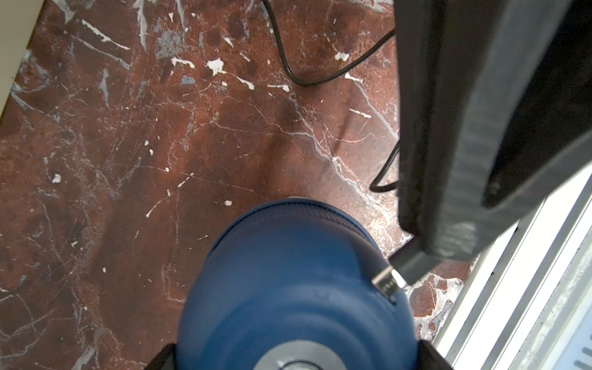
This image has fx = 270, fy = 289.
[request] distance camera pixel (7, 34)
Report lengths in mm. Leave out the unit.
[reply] 159
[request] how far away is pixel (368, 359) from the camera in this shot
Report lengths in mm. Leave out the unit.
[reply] 73
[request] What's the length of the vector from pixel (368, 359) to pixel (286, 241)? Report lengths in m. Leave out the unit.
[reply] 0.039
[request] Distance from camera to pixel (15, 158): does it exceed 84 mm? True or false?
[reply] True.
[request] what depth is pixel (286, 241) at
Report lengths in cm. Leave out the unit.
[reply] 8.4
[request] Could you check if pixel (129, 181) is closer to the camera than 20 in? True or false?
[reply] True.
